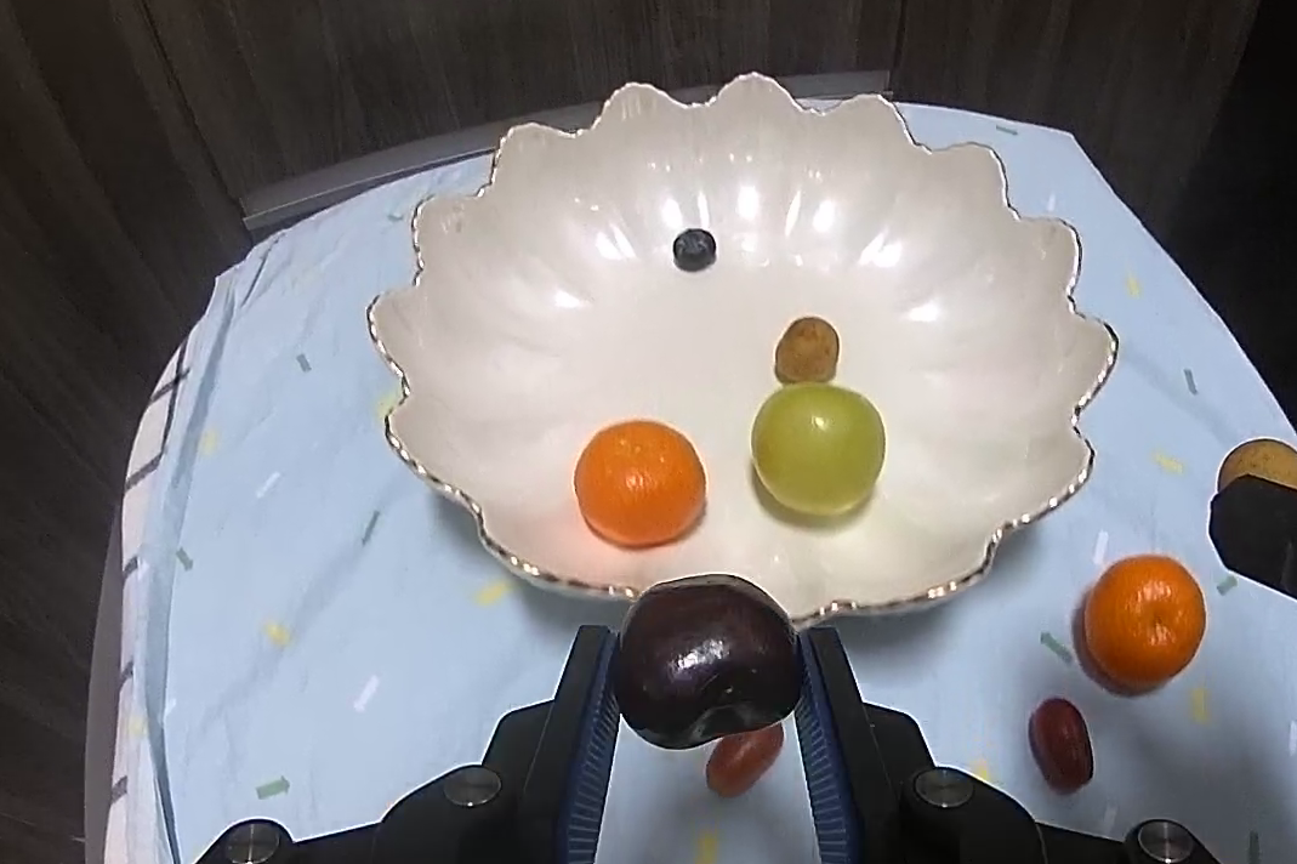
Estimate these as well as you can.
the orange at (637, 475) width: 4.6 centimeters
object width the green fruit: 4.7 centimeters
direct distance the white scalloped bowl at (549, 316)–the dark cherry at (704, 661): 26.0 centimeters
